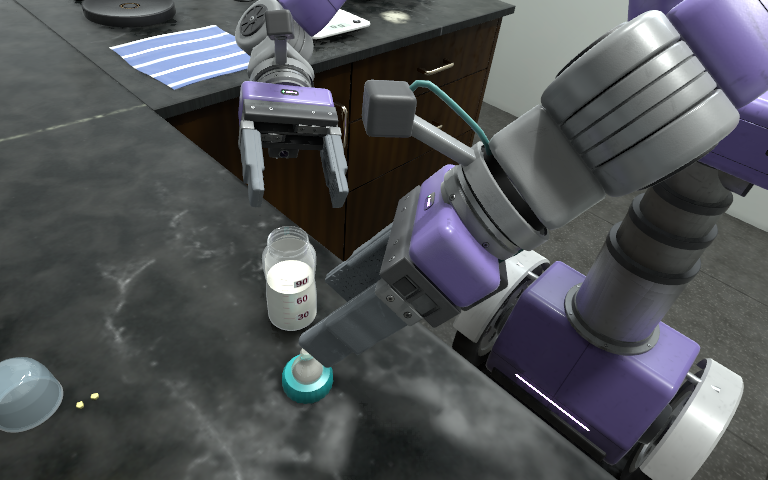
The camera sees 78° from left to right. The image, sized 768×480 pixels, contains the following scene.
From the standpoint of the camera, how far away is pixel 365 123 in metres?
0.247

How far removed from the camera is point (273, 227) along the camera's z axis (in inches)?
21.57

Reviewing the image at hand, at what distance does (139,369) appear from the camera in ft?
1.316

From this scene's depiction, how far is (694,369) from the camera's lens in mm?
1399

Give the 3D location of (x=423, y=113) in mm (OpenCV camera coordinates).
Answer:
(106, -341, 1288)

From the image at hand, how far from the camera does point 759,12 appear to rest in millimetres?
218

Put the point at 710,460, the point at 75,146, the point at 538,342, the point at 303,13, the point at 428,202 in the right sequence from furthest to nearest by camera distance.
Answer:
the point at 710,460
the point at 538,342
the point at 75,146
the point at 303,13
the point at 428,202

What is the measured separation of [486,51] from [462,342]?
2.670 feet

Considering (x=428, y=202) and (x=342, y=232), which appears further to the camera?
(x=342, y=232)

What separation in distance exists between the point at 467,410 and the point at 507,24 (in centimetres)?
232.7

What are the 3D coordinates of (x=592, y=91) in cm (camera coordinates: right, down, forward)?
(9.8, -7.0, 22.4)

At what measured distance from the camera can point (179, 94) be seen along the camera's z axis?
76.4 centimetres

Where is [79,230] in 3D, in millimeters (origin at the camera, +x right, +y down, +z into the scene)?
(-330, -10, 517)

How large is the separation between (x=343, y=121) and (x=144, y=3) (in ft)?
1.613

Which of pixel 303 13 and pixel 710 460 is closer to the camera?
pixel 303 13

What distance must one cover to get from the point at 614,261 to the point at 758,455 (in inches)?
31.69

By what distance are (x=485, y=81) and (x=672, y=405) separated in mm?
999

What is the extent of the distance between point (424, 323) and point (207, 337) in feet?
3.478

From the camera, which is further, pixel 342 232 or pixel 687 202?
pixel 342 232

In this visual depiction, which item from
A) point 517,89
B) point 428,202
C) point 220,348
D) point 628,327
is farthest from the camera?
point 517,89

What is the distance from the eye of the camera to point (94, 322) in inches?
17.00

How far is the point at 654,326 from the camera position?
3.086 feet

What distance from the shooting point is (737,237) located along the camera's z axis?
74.59 inches
